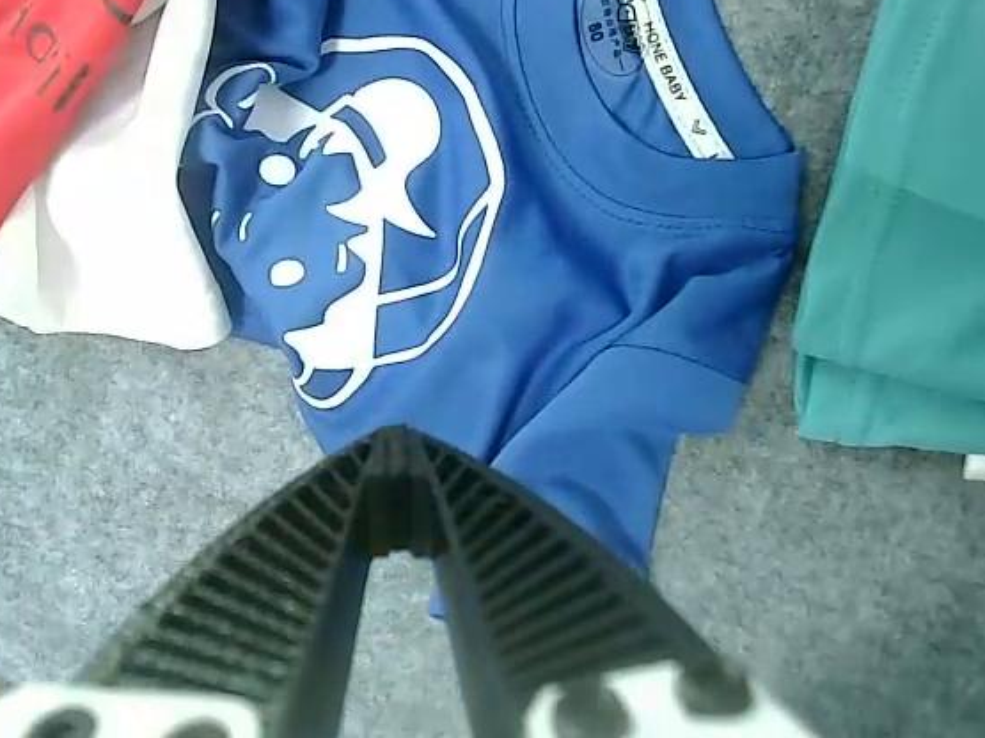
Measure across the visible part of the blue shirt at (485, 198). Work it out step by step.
Actual span ≈ 18.9 cm
Endpoints: (185, 154), (792, 244)
Span in the image = √((792 − 185)² + (244 − 154)²) = 614 px
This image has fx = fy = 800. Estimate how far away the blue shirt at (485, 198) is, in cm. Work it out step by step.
Depth = focal length × actual span ÷ span in the image = 800 × 18.9 ÷ 614 = 24.6 cm
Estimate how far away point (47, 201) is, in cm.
26.7
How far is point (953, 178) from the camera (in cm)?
21.7
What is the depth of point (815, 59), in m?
0.250
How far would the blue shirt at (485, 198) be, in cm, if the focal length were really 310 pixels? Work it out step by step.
Depth = focal length × actual span ÷ span in the image = 310 × 18.9 ÷ 614 = 9.5 cm
